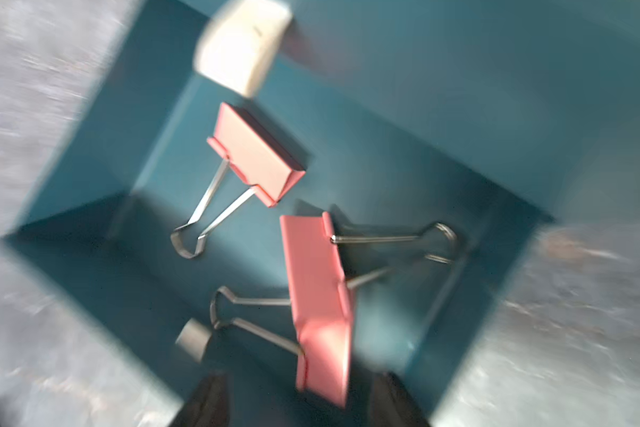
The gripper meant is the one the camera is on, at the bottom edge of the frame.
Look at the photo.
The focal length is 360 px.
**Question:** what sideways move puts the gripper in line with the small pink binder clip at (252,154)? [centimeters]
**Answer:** Around 2.4 centimeters left.

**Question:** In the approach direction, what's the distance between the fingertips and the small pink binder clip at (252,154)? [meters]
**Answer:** Looks like 0.116 meters.

